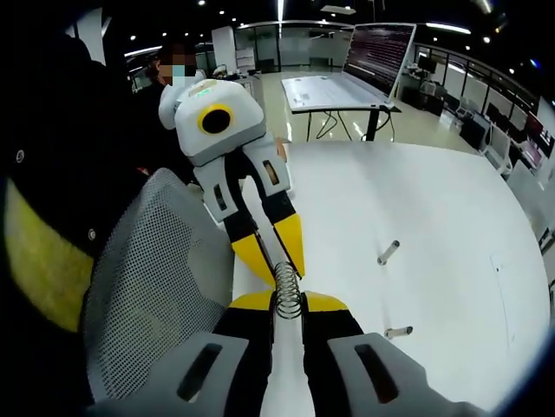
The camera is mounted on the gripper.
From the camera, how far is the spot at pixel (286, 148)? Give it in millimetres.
485 millimetres.
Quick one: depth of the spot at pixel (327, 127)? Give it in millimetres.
2308 millimetres.
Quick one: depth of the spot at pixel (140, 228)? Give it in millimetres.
167 millimetres.
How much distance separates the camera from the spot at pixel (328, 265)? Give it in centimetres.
27.1 centimetres.
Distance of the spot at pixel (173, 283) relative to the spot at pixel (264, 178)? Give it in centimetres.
18.1 centimetres.
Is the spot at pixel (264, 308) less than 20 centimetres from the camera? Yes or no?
Yes.
